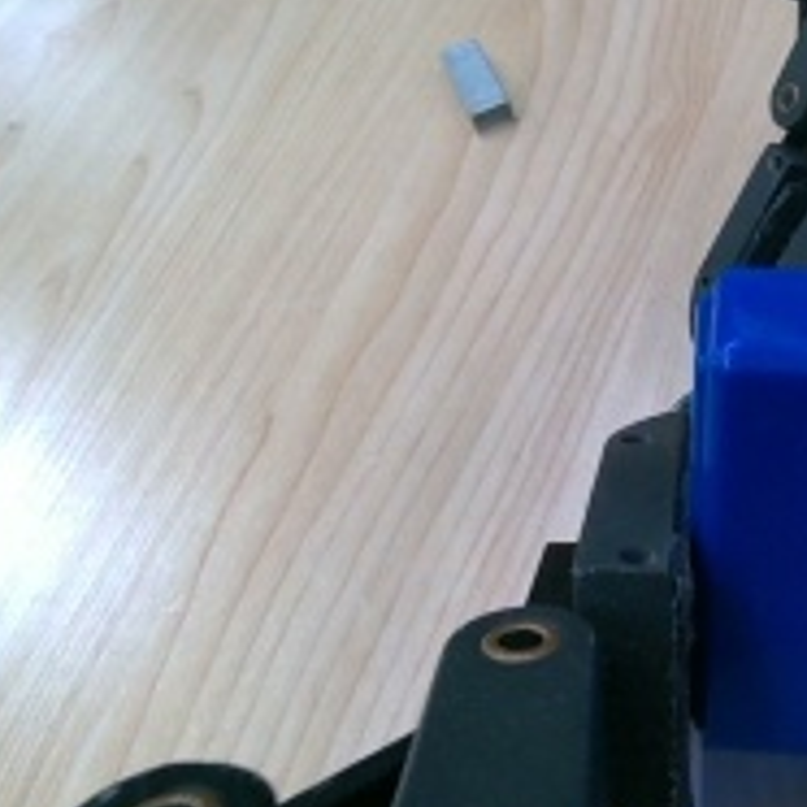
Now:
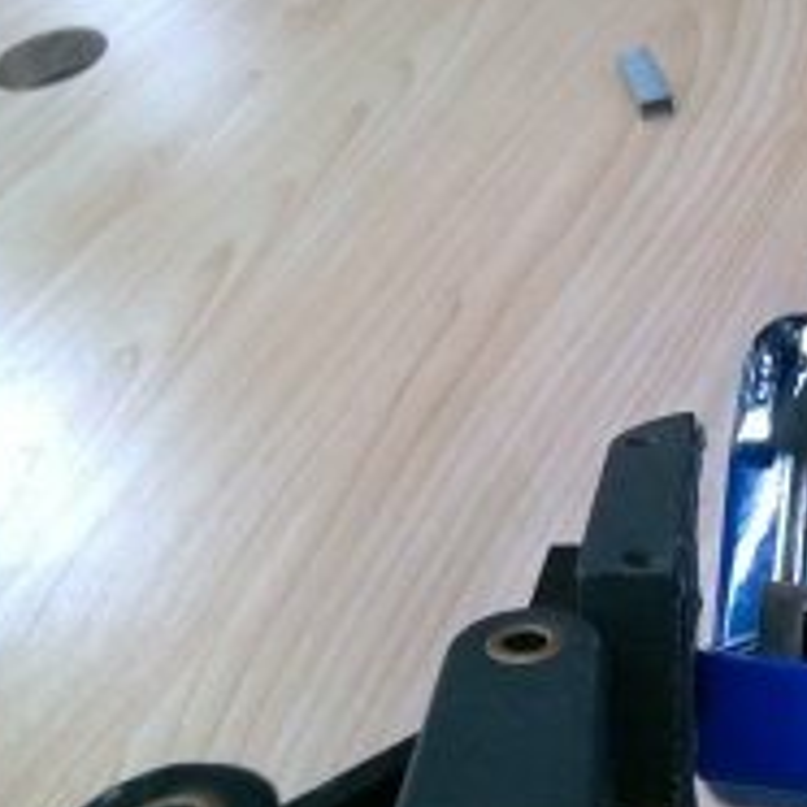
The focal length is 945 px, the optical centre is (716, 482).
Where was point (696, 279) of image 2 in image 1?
[556, 349]
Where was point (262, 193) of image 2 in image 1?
[29, 288]
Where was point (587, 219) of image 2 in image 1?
[420, 280]
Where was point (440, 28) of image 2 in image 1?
[232, 38]
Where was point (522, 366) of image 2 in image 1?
[352, 495]
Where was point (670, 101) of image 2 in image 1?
[509, 108]
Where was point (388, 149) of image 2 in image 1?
[177, 211]
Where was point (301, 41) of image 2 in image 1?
[67, 75]
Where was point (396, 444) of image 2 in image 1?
[205, 623]
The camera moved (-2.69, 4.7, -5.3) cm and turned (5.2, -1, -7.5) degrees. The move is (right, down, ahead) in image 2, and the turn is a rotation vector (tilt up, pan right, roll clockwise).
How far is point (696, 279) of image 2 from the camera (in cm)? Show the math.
Same point in image 1: (556, 349)
Lens distortion: small
With the camera's turn undone = (556, 349) rotated by (-5.2, 1, 7.5) degrees = (587, 417)
Parallax in y = 417 - 279 = 138 px
Pixels from centre = 417 - 482 = -65 px
Depth = (focal length * move down - pixels from centre * move ahead) / parallax = (945 * 4.7 - (-65) * (-5.3)) / 138 = (4441.5 - 344.5) / 138 = 4097 / 138 = 29.7 cm
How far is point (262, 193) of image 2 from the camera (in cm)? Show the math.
Same point in image 1: (29, 288)
Lens distortion: too large to triangulate
Depth by eye ≈ 33.9 cm
